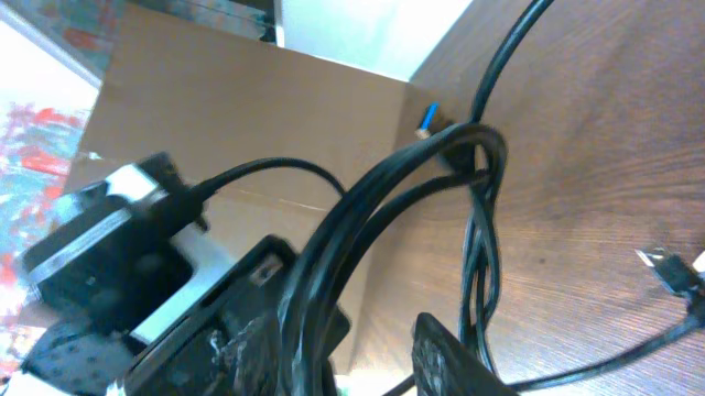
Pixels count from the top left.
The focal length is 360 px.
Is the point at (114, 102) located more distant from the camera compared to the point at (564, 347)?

Yes

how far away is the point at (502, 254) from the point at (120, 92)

Approx. 93.2cm

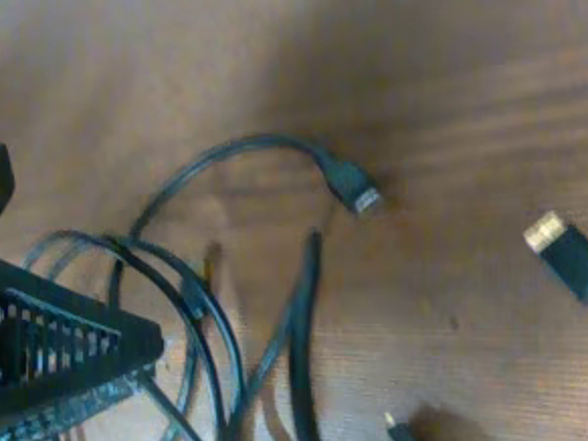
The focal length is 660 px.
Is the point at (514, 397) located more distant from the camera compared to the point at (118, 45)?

No

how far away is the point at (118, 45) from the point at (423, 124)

Approx. 24.9cm

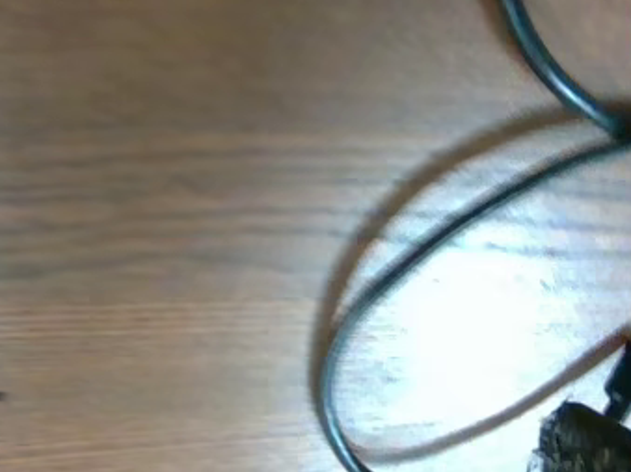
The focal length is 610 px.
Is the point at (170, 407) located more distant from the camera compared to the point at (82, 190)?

Yes

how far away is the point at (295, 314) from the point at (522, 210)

Approx. 7.7cm

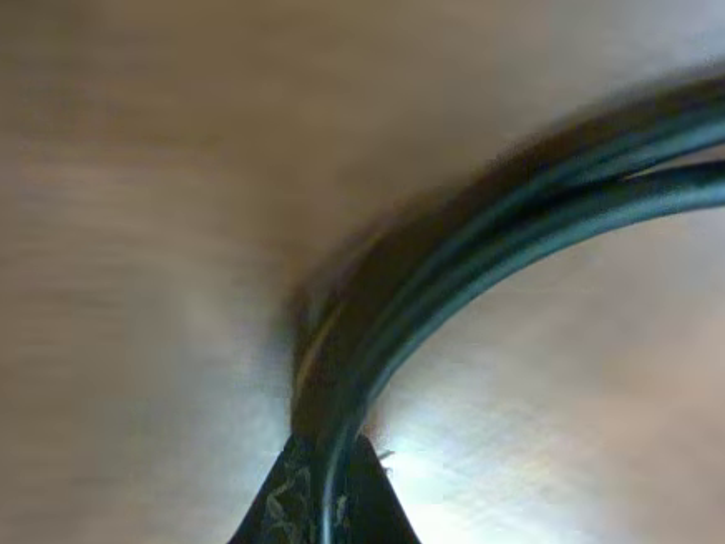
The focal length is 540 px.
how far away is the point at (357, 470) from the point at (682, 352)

Approx. 5.6cm

